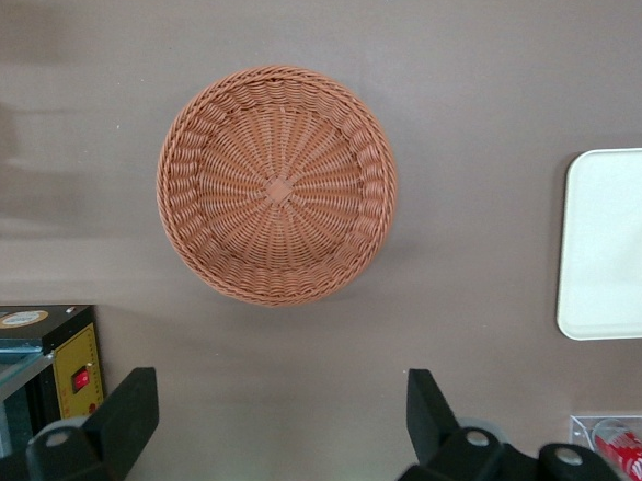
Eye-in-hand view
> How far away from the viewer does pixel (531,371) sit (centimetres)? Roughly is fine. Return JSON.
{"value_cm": 62}
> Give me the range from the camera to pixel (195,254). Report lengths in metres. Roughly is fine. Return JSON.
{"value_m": 0.54}
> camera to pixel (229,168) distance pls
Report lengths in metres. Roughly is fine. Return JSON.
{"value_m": 0.56}
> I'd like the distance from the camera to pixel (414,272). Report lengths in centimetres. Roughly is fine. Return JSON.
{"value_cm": 60}
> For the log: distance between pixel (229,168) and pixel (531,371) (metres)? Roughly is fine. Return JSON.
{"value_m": 0.52}
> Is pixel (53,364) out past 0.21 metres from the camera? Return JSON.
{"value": true}
